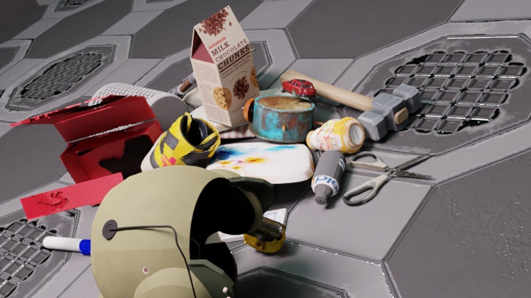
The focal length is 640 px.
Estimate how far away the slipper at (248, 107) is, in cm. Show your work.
Opposite edges: (216, 127), (318, 121)
Physical size across the view ≈ 21.2 cm
Size in pixels = √((318 − 216)² + (127 − 121)²) = 102 px
Distance = focal length × physical size ÷ size in pixels = 640 × 21.2 ÷ 102 = 133.0 cm
